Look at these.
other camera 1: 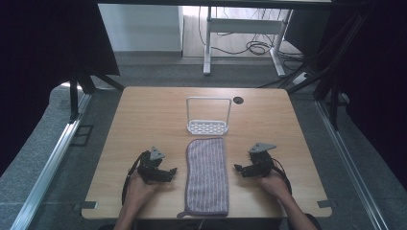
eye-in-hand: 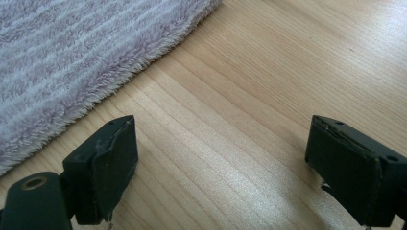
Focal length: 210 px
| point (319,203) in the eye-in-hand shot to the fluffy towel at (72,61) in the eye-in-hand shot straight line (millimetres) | 147 |
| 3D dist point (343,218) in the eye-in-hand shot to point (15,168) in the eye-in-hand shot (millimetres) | 153 |
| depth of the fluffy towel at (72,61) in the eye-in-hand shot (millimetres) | 118 |
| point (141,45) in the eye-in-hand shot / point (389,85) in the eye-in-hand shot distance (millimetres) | 147 |
